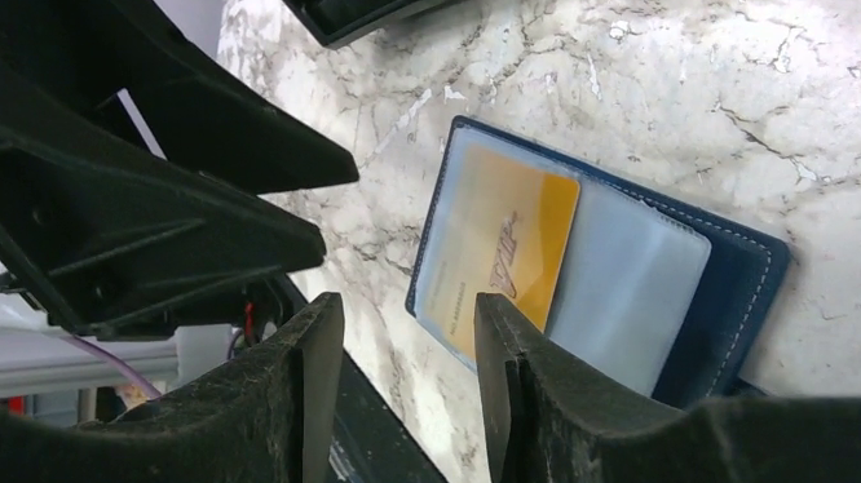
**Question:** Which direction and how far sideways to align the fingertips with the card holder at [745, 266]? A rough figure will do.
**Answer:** 9 cm to the right to line up with the card holder at [745, 266].

